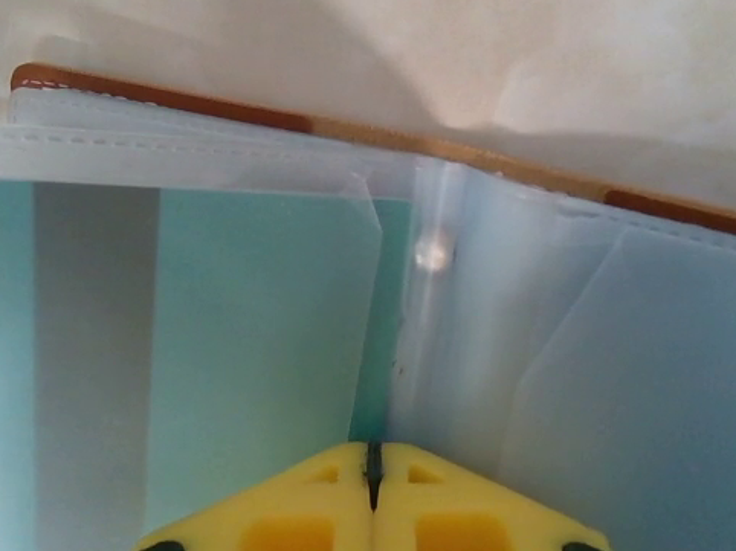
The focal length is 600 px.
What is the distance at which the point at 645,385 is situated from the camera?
7.8 cm

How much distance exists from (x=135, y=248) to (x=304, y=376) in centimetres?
3.0

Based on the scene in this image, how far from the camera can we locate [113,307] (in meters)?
0.083

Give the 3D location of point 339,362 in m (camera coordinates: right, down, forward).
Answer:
(-0.004, 0.013, 0.090)

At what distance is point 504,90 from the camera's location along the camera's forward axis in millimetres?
80

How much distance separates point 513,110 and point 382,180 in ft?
0.066

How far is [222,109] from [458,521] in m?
0.070

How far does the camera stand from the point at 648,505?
0.082 m

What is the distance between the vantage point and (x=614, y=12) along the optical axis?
0.072m

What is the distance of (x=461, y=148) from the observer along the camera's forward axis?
3.30 inches

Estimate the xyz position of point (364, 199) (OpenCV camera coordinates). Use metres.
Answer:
(-0.001, -0.011, 0.084)

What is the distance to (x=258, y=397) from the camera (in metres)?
0.090

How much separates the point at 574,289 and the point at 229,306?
0.047 metres

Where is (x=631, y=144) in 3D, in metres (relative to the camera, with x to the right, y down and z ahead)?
(0.034, -0.017, 0.075)

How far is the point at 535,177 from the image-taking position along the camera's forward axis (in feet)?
0.262

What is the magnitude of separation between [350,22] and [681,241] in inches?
2.12

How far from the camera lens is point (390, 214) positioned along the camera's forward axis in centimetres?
8.5
